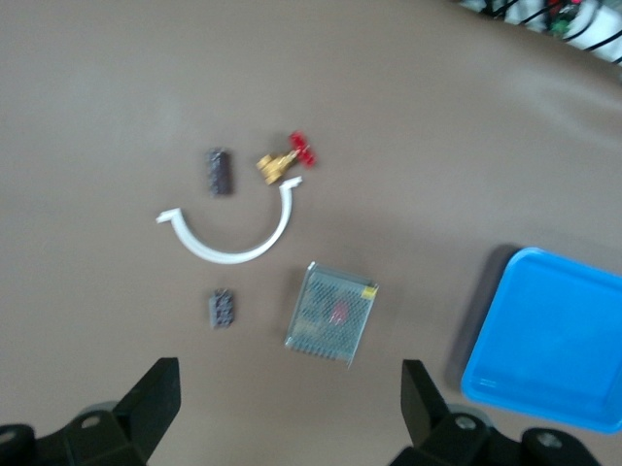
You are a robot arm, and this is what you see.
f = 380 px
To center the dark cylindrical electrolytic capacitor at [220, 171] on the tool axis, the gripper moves 119 millimeters left and 121 millimeters up.
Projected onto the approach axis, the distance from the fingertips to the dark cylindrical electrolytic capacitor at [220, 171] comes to 364 millimeters.
